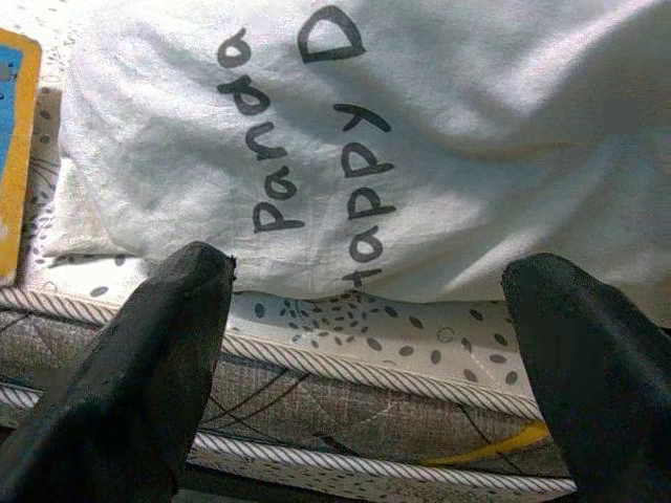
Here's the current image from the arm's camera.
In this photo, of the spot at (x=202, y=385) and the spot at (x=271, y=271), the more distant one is the spot at (x=271, y=271).
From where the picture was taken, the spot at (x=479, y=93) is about 14.0 centimeters away.
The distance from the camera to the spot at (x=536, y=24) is 12.7 centimeters.
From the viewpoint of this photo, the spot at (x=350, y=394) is 21.9 centimeters away.
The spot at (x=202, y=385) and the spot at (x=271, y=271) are 11.8 centimeters apart.
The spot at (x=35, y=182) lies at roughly 25.5 centimeters from the camera.
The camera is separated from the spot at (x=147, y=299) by 7.0 centimeters.
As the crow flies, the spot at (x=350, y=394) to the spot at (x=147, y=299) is 16.8 centimeters.
